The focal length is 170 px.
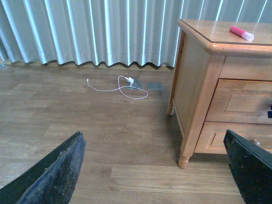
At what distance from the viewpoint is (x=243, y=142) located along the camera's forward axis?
86 millimetres

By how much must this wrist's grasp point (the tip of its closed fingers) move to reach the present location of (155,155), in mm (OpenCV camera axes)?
(78, 210, 656)

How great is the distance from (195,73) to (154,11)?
39.98 inches

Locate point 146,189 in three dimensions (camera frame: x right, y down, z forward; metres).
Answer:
(0.040, 0.312, 0.622)

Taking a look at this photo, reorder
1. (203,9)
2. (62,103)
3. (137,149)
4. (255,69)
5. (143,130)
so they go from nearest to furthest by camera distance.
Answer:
(255,69)
(137,149)
(143,130)
(62,103)
(203,9)

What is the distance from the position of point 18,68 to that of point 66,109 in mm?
888

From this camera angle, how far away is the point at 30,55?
1524 millimetres

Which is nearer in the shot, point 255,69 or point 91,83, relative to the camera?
point 255,69

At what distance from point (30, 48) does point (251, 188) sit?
1.79m

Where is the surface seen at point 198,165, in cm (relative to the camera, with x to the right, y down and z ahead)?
(26.9, 26.0, 71.9)

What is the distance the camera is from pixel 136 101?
1.14 m

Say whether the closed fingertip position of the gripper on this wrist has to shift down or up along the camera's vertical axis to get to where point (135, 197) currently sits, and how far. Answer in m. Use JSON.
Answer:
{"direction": "down", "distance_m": 0.310}

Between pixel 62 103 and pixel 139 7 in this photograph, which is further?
pixel 139 7

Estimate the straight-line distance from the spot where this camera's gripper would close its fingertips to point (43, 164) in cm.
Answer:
5.8

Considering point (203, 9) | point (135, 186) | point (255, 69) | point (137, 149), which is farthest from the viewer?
point (203, 9)

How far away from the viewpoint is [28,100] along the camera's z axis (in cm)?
109.1

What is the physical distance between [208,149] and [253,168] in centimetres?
59.2

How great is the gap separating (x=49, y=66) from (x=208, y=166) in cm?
156.8

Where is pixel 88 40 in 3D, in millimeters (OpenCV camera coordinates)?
(-406, -556, 1458)

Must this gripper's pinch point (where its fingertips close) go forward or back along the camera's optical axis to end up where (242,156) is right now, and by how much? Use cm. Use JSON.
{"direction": "back", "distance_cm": 1.9}

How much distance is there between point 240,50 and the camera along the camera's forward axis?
39.3 cm

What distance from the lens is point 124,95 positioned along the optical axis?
119.8 centimetres

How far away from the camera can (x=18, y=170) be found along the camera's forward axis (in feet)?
2.19

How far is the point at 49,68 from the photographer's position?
5.073ft

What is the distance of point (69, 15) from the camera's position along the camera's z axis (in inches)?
51.30

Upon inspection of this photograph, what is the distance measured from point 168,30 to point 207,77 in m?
1.12

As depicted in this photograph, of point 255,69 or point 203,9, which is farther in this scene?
point 203,9
